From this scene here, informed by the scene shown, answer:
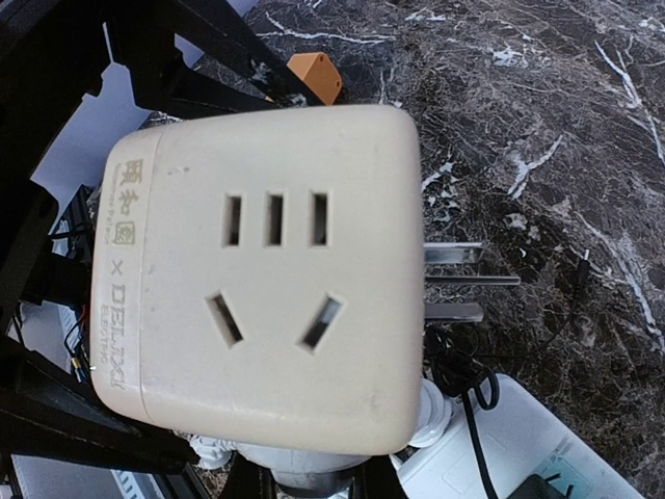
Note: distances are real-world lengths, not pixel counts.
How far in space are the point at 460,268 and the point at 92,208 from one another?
0.52 m

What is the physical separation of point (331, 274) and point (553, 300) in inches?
8.22

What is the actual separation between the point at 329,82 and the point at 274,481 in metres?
0.32

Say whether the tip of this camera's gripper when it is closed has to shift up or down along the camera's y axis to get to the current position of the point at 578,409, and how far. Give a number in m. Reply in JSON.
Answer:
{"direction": "down", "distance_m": 0.046}

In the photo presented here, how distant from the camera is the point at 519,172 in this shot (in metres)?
0.23

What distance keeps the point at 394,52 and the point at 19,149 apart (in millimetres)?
328

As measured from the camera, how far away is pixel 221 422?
0.149ft

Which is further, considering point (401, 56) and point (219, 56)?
point (401, 56)

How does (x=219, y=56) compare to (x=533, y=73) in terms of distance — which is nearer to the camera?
(x=219, y=56)

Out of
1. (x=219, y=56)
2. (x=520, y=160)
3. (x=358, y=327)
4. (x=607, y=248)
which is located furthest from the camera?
(x=520, y=160)

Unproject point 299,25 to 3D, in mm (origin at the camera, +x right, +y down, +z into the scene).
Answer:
(-29, -283, 388)

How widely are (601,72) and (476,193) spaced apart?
6.70 inches

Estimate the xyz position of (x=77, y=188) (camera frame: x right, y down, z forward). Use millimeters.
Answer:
(-434, -109, 522)

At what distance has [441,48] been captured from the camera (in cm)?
28.6

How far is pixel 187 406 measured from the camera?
0.05 metres

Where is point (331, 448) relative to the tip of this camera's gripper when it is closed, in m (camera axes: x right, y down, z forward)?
(0.001, -0.025, -0.050)

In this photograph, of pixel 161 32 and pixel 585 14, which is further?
pixel 585 14

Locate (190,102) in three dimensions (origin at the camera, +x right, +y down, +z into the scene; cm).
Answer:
(-4.6, -5.1, 11.1)

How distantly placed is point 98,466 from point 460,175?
261mm

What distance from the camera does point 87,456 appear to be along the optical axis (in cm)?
5.5

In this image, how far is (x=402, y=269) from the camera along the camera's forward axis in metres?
0.04

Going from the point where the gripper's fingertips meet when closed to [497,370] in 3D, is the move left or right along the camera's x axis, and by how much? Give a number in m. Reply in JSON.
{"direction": "right", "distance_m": 0.109}

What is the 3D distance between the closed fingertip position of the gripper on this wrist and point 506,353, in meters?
0.15

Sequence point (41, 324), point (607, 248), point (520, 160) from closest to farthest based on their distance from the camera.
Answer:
1. point (607, 248)
2. point (520, 160)
3. point (41, 324)

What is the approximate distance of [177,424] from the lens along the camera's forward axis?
0.155 feet

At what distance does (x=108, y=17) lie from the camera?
7.8 cm

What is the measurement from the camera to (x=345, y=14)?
1.180 feet
